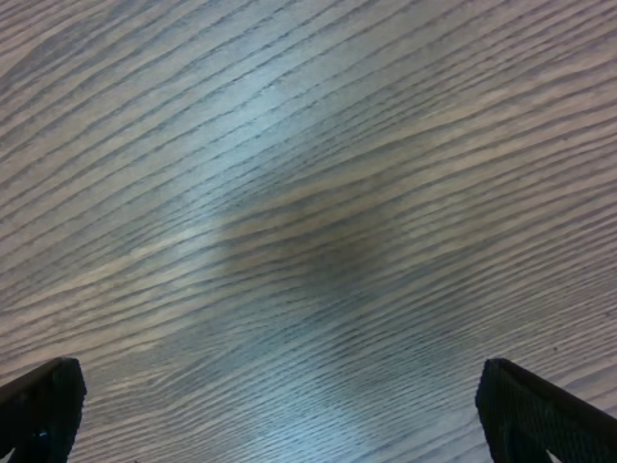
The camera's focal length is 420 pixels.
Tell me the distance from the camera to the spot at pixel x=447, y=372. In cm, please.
24.5 cm

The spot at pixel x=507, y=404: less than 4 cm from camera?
no

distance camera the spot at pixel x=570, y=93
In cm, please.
22.2 cm

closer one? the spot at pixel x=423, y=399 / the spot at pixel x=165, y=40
the spot at pixel x=165, y=40

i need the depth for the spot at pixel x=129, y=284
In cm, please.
22.7 cm

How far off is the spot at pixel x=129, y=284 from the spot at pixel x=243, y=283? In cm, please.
6.5 cm

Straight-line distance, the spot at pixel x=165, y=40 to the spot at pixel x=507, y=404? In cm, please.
21.2 cm

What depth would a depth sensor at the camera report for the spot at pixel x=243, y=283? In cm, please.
23.0 cm

